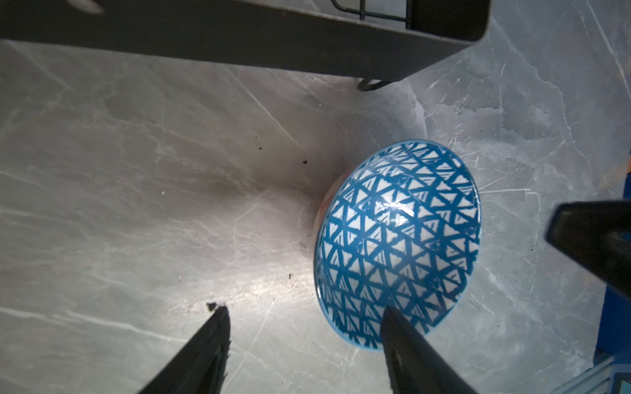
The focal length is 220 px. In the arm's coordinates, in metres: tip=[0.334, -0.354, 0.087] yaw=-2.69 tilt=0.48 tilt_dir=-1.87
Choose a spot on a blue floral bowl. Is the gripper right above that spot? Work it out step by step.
Blue floral bowl: pixel (397, 244)
Where the gripper would land: (272, 256)
Gap right in the picture ≈ 0.092 m
Gap up in the picture ≈ 0.006 m
Picture right, in the arm's axes = (cos(yaw), sin(yaw)) = (cos(-2.69), sin(-2.69)) = (-0.900, -0.436)
Picture up, in the arm's axes = (-sin(yaw), cos(yaw)) = (0.436, -0.900)
Move = gap right × picture right + gap up × picture up = 0.092 × (-0.900, -0.436) + 0.006 × (0.436, -0.900) = (-0.080, -0.046) m
Target = tip + move = (0.334, -0.354) + (-0.080, -0.046) = (0.254, -0.400) m
Length of the move = √((-0.080)² + (-0.046)²) = 0.092 m
Lined up (within 0.02 m)? 0.092 ≥ 0.02, so no
